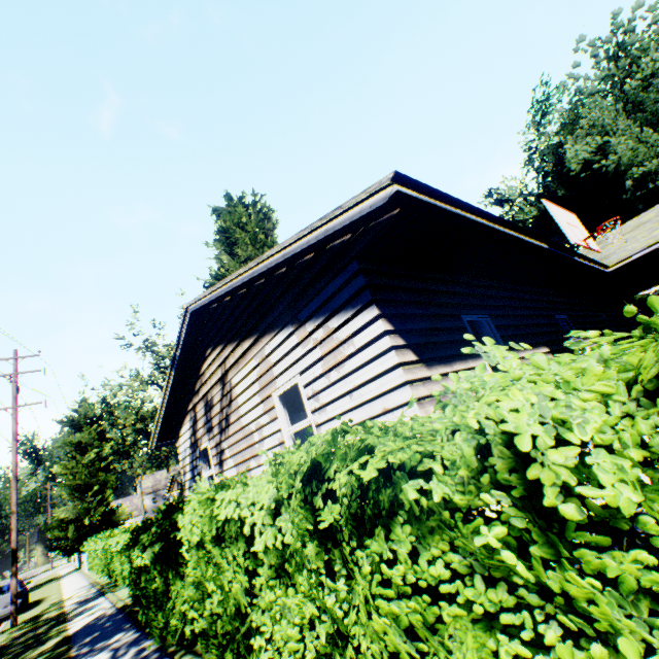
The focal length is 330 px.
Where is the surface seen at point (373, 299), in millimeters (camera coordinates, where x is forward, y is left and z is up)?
(4402, -585, 406)

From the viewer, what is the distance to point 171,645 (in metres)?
5.27

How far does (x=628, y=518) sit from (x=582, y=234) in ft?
24.3

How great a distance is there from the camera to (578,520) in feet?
4.09

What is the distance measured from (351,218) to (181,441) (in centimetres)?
1023

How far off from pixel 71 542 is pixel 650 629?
41818 millimetres

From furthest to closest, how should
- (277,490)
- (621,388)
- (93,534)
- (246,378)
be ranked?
(93,534) → (246,378) → (277,490) → (621,388)

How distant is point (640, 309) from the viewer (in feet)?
101

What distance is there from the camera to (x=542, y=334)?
764 cm

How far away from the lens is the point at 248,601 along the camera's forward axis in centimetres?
365

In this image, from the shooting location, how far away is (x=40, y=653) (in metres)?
8.03

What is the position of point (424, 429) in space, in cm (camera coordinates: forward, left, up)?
(211, -61, -64)

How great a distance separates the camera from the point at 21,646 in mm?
9422

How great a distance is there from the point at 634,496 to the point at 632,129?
1105 inches

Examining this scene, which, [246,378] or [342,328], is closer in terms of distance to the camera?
[342,328]

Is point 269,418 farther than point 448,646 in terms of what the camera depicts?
Yes

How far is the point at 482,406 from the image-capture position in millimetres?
1451

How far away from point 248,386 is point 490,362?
623cm

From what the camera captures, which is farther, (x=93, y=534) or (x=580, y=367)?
(x=93, y=534)

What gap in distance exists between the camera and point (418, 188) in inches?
143

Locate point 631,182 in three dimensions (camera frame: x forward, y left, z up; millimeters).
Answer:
(19734, -18100, 8788)

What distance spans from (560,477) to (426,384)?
3.05 m

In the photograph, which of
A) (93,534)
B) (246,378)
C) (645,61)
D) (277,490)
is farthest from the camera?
(93,534)
